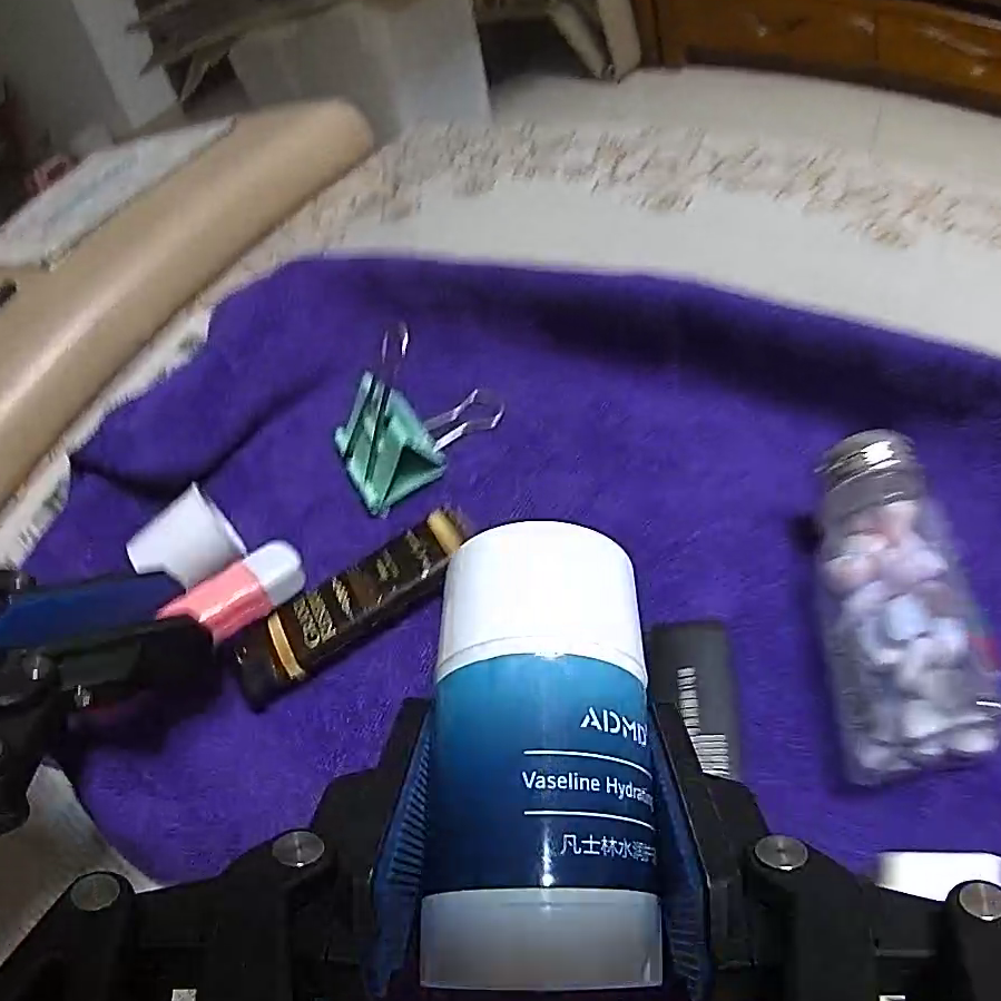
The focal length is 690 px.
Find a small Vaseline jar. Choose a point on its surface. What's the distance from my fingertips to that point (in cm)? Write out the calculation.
Where the fingertips would meet: at (545, 737), depth ≈ 12.9 cm
Small Vaseline jar: at (541, 795), depth ≈ 8.8 cm
Ahead = object depth - fingertip depth = 8.8 - 12.9 = -4.1 cm
Right of the fingertips ≈ -0.1 cm
Down from the fingertips ≈ -0.3 cm
Distance = √(ahead² + right² + down²) = √((-4.1)² + (-0.1)² + (-0.3)²) = 4.1 cm
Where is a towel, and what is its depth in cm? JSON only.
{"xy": [671, 418], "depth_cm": 21.4}
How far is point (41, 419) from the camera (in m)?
0.291
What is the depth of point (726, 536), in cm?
18.5
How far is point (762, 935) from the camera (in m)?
0.068
